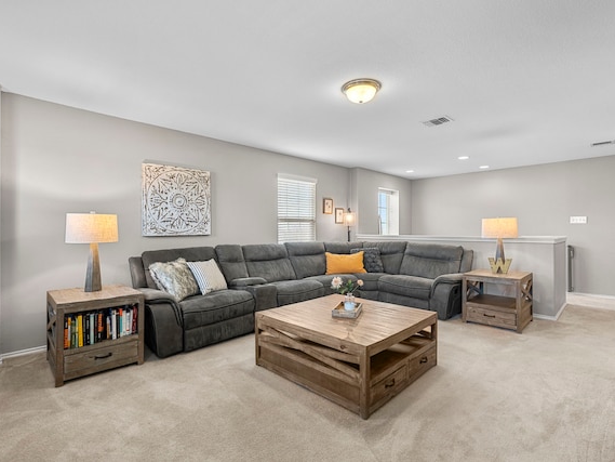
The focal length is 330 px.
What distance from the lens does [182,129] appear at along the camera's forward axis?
13.3ft

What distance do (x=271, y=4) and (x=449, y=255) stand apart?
4.14 metres

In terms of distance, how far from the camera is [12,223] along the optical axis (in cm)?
295

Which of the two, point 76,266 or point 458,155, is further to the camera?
point 458,155

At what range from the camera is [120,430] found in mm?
1890

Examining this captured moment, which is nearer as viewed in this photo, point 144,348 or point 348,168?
point 144,348

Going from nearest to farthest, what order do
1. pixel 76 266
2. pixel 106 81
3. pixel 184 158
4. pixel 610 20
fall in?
pixel 610 20
pixel 106 81
pixel 76 266
pixel 184 158

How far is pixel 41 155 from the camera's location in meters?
3.10

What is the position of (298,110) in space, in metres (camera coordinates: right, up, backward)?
(-0.10, 1.29, -3.51)

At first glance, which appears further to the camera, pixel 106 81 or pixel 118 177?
pixel 118 177

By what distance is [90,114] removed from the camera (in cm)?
341

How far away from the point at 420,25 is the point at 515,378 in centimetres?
265

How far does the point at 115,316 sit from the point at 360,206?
498cm

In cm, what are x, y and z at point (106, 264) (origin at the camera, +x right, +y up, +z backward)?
(-220, -37, -350)

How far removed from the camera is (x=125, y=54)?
2344 millimetres

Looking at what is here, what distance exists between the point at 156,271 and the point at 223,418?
1870mm

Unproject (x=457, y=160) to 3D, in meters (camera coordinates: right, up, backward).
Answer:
(2.75, 1.29, -6.09)

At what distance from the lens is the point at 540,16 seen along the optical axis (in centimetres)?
200

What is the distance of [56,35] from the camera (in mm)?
2088

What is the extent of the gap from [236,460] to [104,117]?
141 inches

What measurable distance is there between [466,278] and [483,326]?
0.58m

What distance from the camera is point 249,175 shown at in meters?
4.93

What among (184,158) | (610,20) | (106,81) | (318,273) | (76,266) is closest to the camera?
(610,20)
